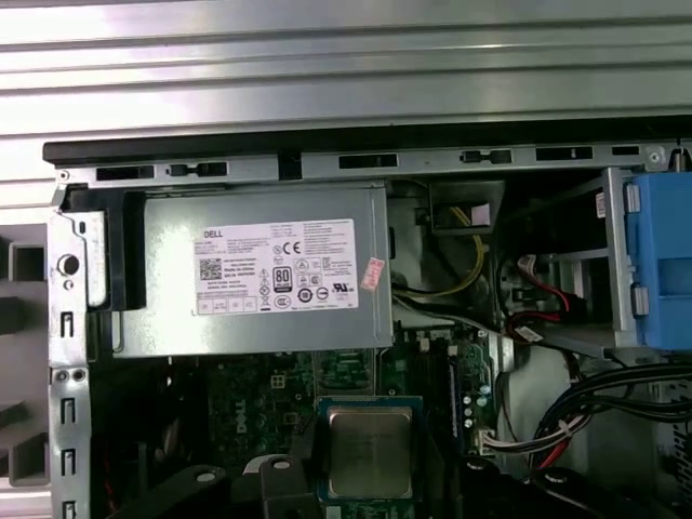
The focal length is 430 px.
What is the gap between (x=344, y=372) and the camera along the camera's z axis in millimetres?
343

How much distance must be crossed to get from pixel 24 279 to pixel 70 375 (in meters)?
0.187

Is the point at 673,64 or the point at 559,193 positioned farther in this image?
the point at 673,64

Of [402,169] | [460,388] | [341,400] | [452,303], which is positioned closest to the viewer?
[341,400]

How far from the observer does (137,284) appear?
0.663 feet

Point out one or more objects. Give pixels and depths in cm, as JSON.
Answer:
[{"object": "white label", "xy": [261, 271], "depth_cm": 20.4}, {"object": "cpu", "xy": [370, 448], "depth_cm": 15.0}]

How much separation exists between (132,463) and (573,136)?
258 millimetres

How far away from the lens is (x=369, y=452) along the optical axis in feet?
0.493

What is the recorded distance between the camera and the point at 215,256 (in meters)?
0.205

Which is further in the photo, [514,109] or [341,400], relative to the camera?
[514,109]

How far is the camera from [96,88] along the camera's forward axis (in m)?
0.369

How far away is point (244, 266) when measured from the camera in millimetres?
205

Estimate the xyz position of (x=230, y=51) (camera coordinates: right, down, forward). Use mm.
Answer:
(-99, -186, 370)

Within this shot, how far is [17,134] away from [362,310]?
361 mm

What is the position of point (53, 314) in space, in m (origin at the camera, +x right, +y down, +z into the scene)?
(-0.130, 0.022, 0.190)

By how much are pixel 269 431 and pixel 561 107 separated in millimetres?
367

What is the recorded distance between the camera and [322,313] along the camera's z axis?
8.03 inches

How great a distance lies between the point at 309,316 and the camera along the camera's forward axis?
0.204m
